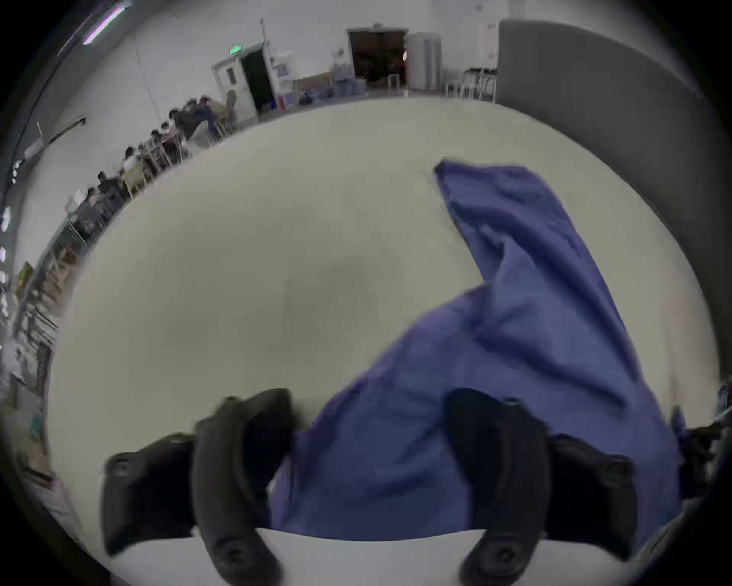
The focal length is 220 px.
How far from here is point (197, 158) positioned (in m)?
0.54

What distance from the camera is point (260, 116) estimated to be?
402.4 cm

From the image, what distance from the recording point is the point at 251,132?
1.803 ft

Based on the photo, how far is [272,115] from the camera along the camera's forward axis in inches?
146.38

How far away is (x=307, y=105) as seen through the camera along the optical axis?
147.70 inches
